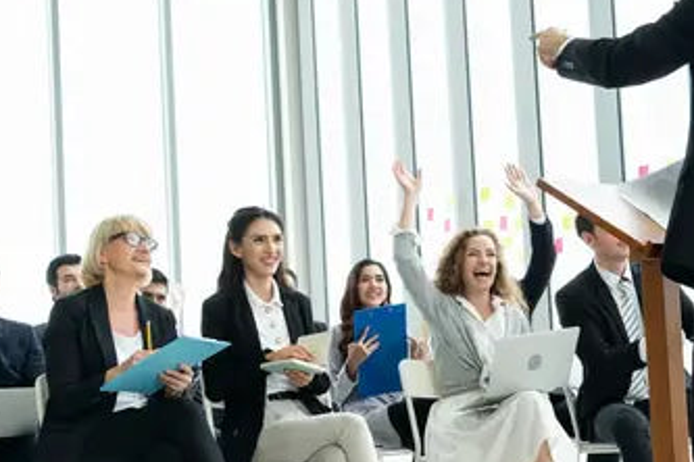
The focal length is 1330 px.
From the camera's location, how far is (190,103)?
30.9 ft

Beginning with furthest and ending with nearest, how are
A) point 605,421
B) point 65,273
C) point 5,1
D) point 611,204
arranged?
1. point 5,1
2. point 65,273
3. point 605,421
4. point 611,204

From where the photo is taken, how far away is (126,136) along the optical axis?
917cm

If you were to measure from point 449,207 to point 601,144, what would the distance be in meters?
1.68

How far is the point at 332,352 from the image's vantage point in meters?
5.21

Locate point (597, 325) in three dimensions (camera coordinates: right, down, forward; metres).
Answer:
(0.90, 0.34, 4.76)

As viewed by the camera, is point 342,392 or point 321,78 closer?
point 342,392

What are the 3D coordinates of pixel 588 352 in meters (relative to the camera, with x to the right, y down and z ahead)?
(0.87, 0.44, 4.72)

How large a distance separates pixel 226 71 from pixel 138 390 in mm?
6185

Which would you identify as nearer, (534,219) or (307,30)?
(534,219)

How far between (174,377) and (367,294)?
188 centimetres

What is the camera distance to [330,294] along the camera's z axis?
31.2ft

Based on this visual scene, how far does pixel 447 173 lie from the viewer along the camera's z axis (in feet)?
26.7

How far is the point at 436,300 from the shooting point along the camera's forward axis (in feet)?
15.5

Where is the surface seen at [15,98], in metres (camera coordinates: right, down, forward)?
(-2.15, -0.86, 8.88)

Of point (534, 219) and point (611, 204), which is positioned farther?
point (534, 219)

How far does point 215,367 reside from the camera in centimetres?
418

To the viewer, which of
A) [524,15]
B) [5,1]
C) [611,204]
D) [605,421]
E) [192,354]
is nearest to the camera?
[611,204]

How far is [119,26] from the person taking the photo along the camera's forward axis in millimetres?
9315

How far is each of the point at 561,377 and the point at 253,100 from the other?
5.60m

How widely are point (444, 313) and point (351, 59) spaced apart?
4.76 meters

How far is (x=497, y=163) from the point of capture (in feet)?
25.0

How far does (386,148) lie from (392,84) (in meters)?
0.48
